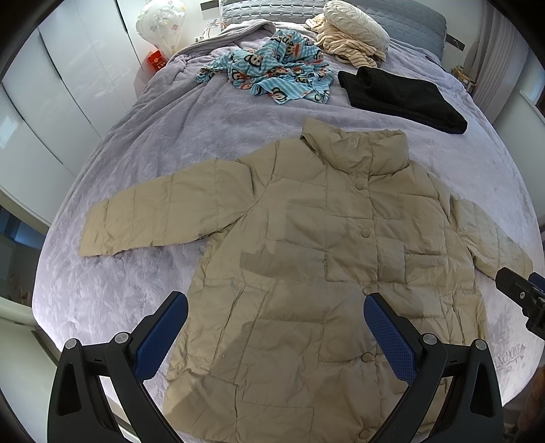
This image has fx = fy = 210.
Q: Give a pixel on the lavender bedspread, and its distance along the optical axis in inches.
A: 143,143, 19.0 in
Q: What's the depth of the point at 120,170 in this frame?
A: 17.8 in
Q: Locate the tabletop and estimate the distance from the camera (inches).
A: I can't find the tabletop in this picture.
